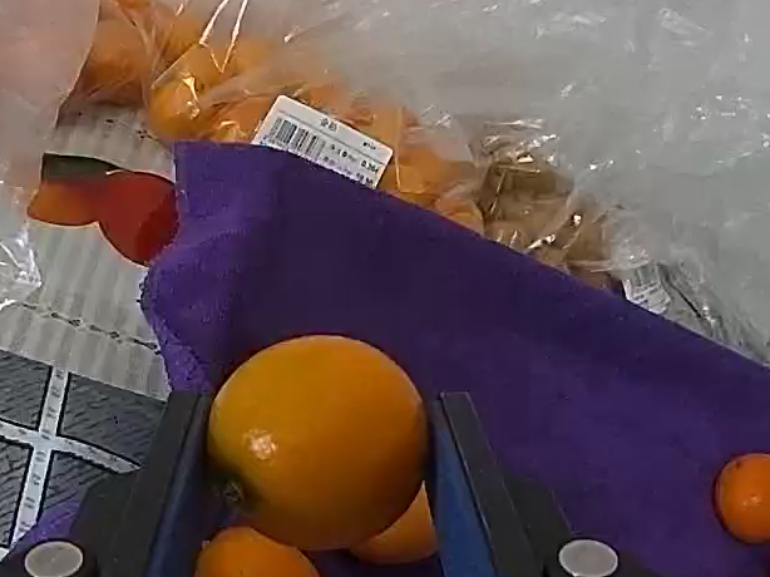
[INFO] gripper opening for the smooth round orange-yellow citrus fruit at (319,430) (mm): 32
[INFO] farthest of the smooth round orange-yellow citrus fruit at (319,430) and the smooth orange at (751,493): smooth orange
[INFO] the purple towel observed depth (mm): 320
